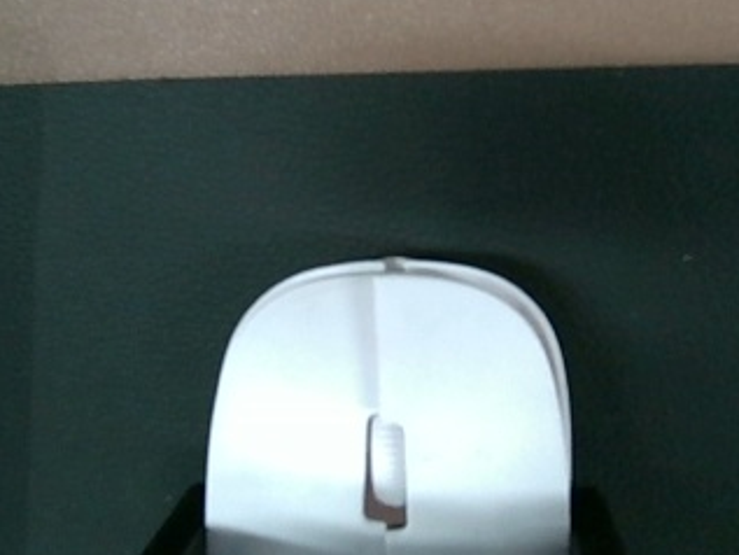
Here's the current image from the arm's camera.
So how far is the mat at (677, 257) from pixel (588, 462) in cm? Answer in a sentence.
The straight-line distance between the mat at (677, 257) and pixel (588, 462) is 4.0 cm.
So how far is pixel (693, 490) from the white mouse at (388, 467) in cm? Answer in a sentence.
The straight-line distance between pixel (693, 490) and the white mouse at (388, 467) is 6.0 cm.
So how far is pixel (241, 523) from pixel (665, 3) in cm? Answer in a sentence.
The straight-line distance between pixel (241, 523) and pixel (665, 3) is 10.6 cm.
